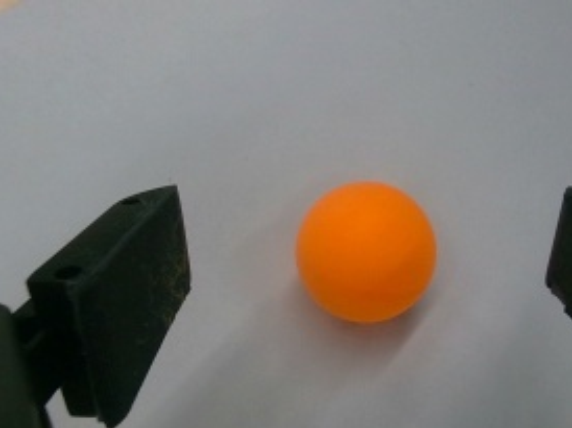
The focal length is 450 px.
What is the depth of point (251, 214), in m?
0.155
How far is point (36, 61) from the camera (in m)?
0.181
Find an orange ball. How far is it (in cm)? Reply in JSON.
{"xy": [366, 236], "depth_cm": 11.3}
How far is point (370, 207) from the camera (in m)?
0.115
